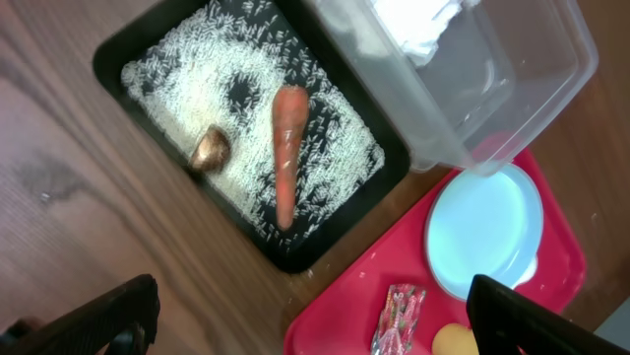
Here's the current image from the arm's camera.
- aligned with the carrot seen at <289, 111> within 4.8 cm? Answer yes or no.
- yes
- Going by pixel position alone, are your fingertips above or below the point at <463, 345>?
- above
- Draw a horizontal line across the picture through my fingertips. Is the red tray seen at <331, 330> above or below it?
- below
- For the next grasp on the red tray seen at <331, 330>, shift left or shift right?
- right
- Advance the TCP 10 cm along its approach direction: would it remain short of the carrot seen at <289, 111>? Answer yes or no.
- yes
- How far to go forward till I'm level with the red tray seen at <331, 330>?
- 0.19 m
